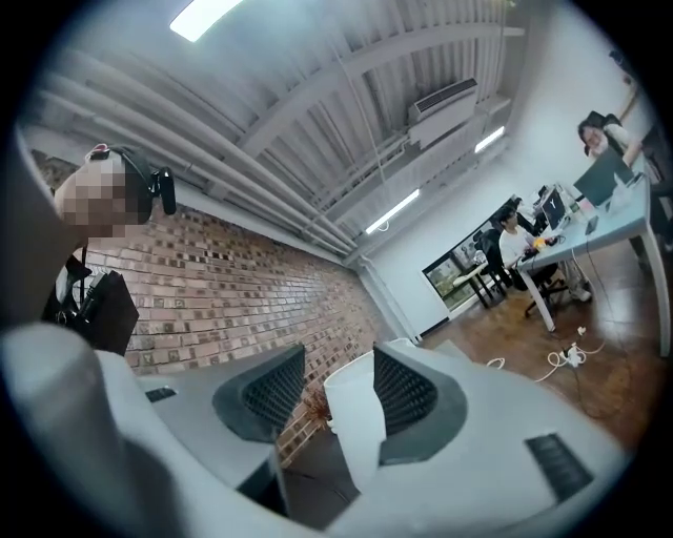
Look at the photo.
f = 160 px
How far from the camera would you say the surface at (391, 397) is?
Approx. 8.0 cm.

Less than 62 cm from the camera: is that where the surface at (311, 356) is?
No.

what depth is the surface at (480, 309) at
Approx. 245.6 cm.

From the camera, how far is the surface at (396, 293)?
Approx. 365.9 cm.

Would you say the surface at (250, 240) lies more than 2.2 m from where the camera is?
No.

